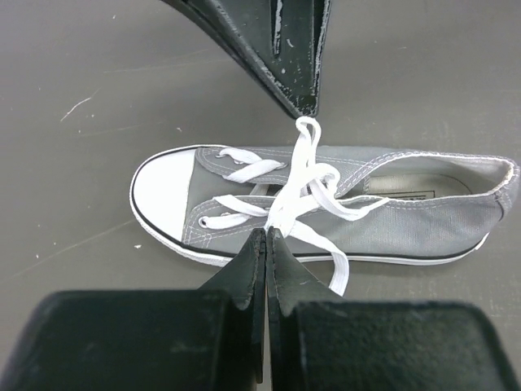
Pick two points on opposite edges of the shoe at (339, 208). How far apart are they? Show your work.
Physical size ≈ 24.0 cm
Endpoints: (139, 167), (485, 238)
Apparent size = √((485 − 139)² + (238 − 167)²) = 353 px
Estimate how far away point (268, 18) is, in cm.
13.7
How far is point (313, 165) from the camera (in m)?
0.167
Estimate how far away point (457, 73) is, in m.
0.253
